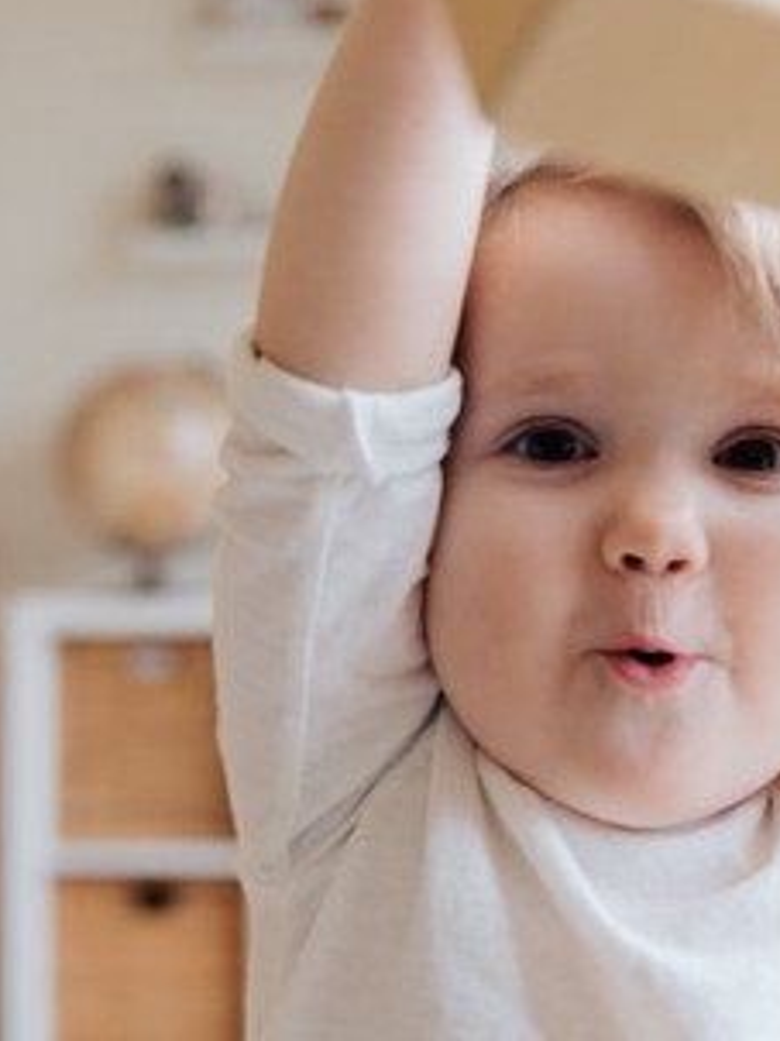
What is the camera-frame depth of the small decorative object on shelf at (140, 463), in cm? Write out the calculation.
Edge pixels: (140, 363), (140, 591)
Actual size across the view: about 28.0 cm
Size in pixels = 591 - 363 = 228 px
Focal length: about 2120 px
Depth = focal length * actual size / size in pixels = 2120 * 28.0 / 228 = 260.4 cm
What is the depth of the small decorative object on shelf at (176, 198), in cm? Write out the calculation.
Edge pixels: (179, 159), (179, 229)
Actual size across the view: about 9.3 cm
Size in pixels = 229 - 159 = 70 px
Depth = focal length * actual size / size in pixels = 2120 * 9.3 / 70 = 281.7 cm
